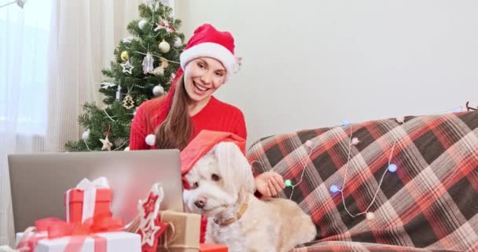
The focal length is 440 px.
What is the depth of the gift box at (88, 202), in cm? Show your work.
Edges: (64, 198), (112, 198)
Real size ≈ 7.4 cm
Size in pixels = 112 - 64 = 48 px
Distance from the camera = focal length · real size / size in pixels = 440 · 7.4 / 48 = 67.8 cm
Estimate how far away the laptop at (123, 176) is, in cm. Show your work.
Edges: (11, 193), (180, 178)
Real size ≈ 28.7 cm
Size in pixels = √((180 - 11)² + (193 - 178)²) = 170 px
Distance from the camera = focal length · real size / size in pixels = 440 · 28.7 / 170 = 74.3 cm
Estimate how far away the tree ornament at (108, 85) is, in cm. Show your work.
Edges: (101, 85), (116, 84)
Real size ≈ 8.8 cm
Size in pixels = √((116 - 101)² + (85 - 84)²) = 15 px
Distance from the camera = focal length · real size / size in pixels = 440 · 8.8 / 15 = 258.1 cm
